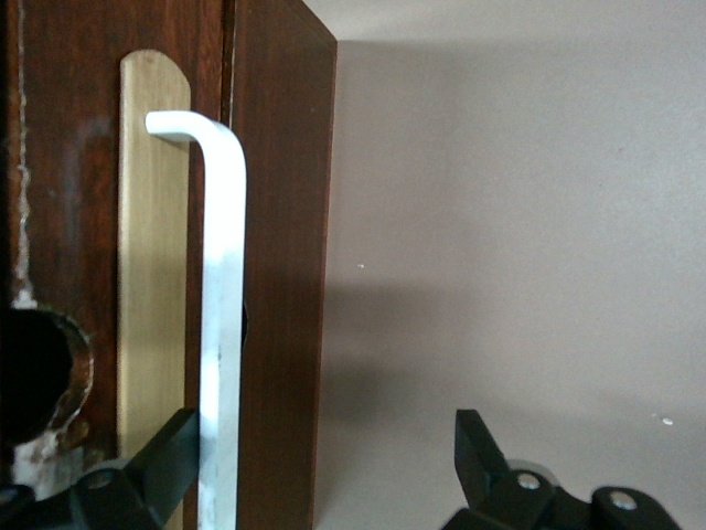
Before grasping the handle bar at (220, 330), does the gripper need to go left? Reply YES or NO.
YES.
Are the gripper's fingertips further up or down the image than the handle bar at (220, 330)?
Down.
